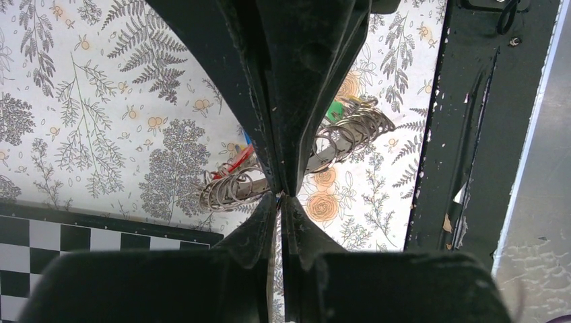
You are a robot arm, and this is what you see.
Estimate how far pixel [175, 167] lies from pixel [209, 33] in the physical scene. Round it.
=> Roughly 0.31m.
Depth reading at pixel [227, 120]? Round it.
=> Roughly 0.34m.
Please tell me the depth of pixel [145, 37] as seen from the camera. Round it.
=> Roughly 0.32m.
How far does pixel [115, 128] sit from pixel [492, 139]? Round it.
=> Roughly 0.45m.
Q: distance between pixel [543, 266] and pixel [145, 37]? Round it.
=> Roughly 0.58m.
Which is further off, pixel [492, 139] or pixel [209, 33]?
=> Pixel [492, 139].
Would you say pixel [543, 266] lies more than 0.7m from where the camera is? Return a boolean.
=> False
